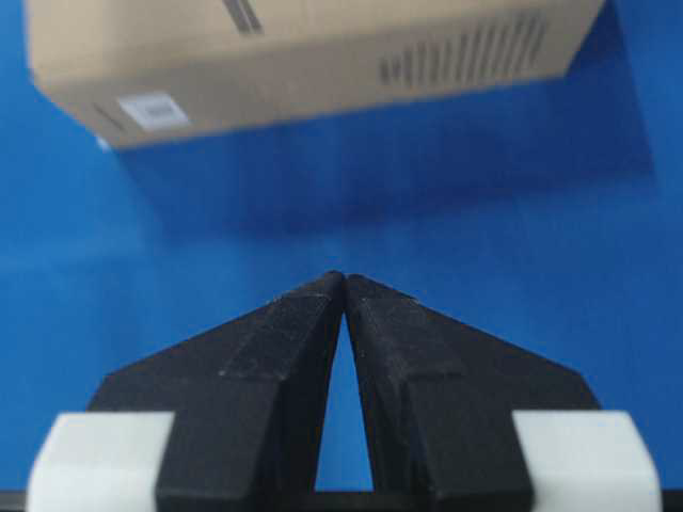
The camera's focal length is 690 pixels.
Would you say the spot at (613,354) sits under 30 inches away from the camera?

Yes.

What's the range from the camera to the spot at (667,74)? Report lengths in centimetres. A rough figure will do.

Around 30 centimetres.

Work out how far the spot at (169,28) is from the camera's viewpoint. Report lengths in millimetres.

Around 243 millimetres.

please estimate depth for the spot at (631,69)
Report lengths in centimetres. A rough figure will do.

Around 30 centimetres.

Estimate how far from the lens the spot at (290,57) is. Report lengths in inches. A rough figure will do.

Around 10 inches.

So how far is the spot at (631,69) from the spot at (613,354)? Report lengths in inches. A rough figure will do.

Around 5 inches.

